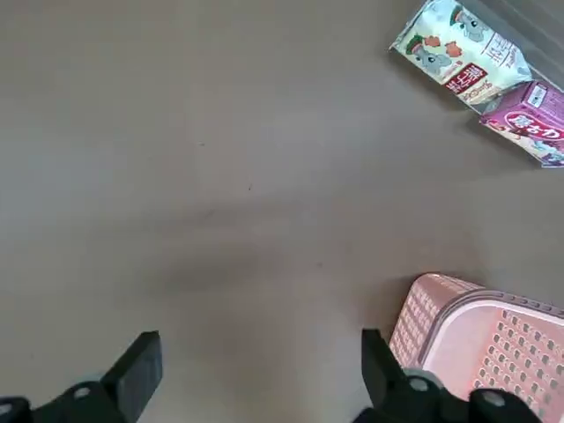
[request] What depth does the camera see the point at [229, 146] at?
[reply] 557 mm
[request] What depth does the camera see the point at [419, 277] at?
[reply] 583 mm
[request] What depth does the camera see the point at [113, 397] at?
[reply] 106 mm
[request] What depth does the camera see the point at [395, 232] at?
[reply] 573 mm
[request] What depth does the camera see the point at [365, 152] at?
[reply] 554 mm
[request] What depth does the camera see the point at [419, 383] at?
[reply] 95 mm
